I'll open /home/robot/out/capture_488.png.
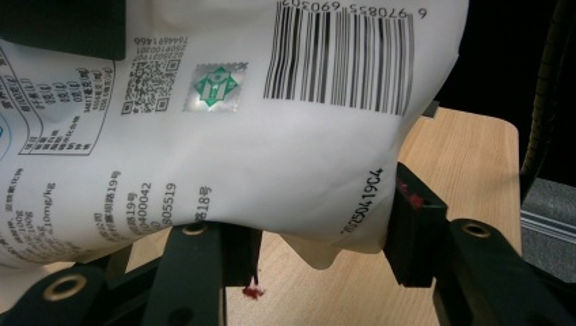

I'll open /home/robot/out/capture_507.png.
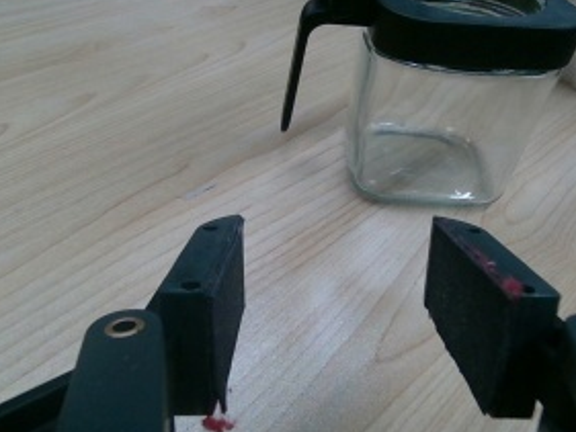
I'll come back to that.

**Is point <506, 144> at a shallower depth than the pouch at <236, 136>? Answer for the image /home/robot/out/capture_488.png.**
no

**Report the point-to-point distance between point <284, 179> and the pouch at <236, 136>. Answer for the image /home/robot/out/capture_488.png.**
14 mm

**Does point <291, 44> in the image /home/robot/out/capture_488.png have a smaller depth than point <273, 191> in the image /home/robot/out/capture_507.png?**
yes

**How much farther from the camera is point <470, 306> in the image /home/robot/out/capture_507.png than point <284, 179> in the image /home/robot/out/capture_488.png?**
22 mm

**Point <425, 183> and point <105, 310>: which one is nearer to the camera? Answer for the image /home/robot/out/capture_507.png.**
point <105, 310>

